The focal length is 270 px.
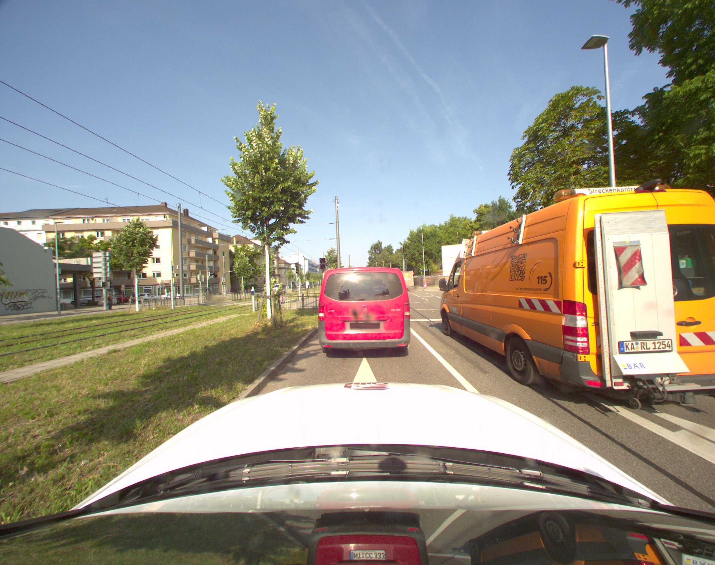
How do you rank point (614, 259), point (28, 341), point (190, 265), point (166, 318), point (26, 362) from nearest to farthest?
point (614, 259), point (26, 362), point (28, 341), point (166, 318), point (190, 265)

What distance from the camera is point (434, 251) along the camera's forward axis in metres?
71.2

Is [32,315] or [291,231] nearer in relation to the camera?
[291,231]

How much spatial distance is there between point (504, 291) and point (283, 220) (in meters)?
6.42

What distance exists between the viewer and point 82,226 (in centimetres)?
5164

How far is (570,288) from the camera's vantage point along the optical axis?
9.99 ft

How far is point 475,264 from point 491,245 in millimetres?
749

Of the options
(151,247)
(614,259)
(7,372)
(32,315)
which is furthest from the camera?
(32,315)

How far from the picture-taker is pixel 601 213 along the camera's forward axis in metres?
2.86

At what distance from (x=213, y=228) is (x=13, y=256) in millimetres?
45689

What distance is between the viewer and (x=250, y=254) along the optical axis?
76.2 meters

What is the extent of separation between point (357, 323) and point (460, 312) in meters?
2.68

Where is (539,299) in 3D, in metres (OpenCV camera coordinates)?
(2.36, 0.25, 3.55)

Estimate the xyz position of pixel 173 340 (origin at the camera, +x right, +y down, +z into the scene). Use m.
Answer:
(-5.03, 1.57, 7.13)

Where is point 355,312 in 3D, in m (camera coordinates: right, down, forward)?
(-0.13, 0.59, 5.10)

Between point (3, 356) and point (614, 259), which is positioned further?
point (3, 356)

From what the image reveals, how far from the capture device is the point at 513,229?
170 inches

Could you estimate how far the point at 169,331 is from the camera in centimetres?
925

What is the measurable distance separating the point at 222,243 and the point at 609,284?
253ft

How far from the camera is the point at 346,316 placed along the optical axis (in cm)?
509

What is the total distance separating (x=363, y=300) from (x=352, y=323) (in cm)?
50

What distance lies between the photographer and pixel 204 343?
6556 mm

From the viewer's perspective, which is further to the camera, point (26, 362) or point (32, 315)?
point (32, 315)
